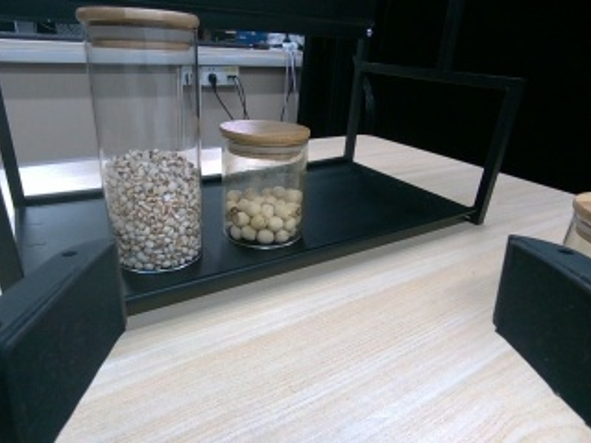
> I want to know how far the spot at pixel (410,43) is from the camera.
1092 millimeters.
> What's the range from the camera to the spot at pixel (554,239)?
420 millimeters.
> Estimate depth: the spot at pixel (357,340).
246 millimeters.
